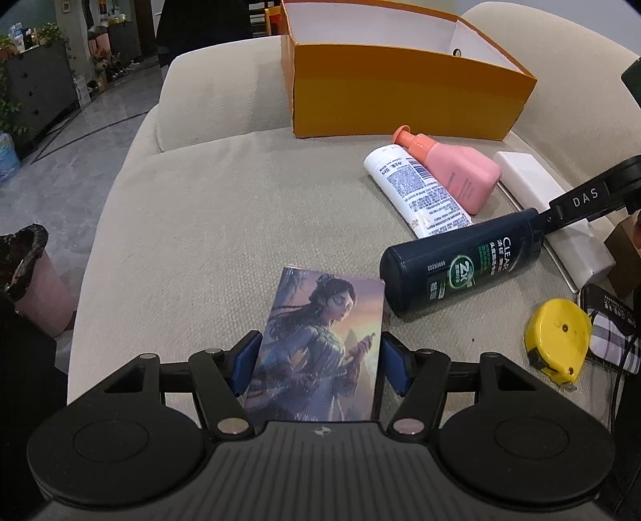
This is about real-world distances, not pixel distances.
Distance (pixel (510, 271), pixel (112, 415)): 23 centimeters
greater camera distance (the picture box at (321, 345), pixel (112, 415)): the picture box at (321, 345)
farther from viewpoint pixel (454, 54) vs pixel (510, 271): pixel (454, 54)
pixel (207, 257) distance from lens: 20 centimeters
